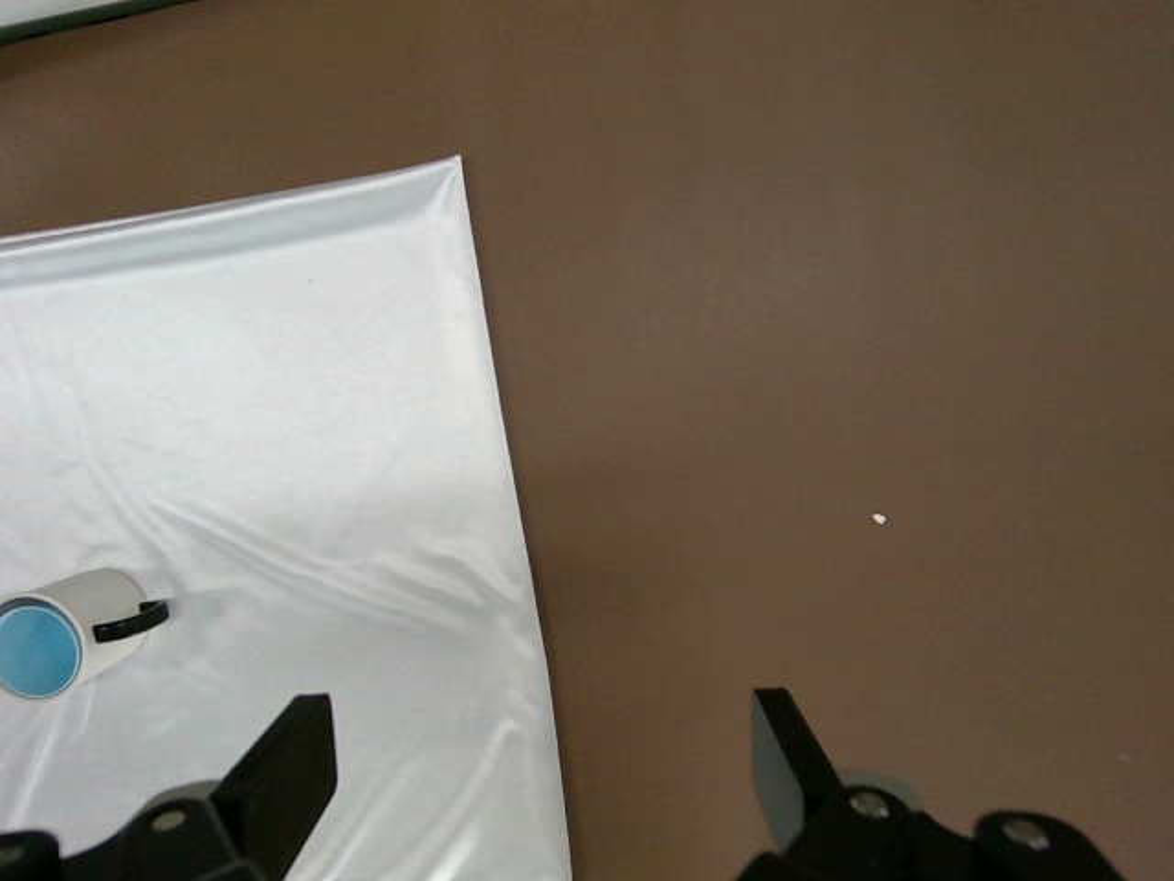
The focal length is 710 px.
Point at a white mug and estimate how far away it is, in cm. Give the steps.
Position in the image: (70, 628)
Opposite edges: (64, 580), (93, 675)
Size in the image = √((93 - 64)² + (675 - 580)²) = 99 px
Real size ≈ 8.3 cm
Depth = focal length · real size / size in the image = 710 · 8.3 / 99 = 59.5 cm
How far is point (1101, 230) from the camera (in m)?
0.565
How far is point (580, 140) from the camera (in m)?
0.588
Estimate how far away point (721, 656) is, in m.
0.623
